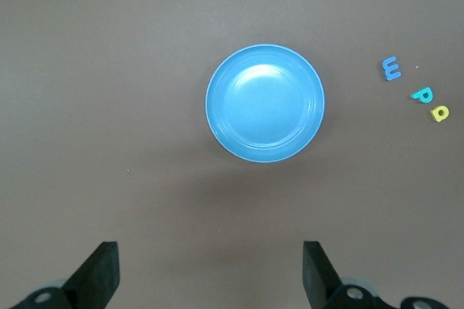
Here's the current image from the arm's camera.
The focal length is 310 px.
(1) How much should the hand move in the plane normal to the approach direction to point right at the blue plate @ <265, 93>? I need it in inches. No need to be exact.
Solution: It's 3 in right and 4 in up in the gripper's frame.
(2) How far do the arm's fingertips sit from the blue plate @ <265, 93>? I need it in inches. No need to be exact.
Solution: Estimated at 16 in.
